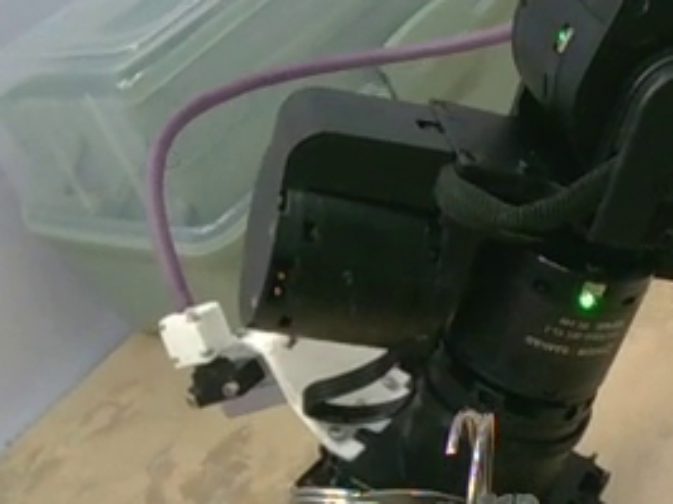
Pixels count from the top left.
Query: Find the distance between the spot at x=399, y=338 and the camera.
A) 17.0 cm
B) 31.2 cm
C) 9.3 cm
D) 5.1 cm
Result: B
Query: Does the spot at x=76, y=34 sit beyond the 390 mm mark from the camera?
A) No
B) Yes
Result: B
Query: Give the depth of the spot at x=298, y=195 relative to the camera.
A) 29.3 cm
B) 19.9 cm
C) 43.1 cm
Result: A
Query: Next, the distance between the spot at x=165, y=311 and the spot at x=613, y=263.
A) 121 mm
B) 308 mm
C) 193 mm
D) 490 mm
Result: D
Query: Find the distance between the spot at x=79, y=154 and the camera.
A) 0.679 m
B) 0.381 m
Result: A
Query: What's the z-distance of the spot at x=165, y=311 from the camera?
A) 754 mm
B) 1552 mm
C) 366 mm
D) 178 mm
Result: A
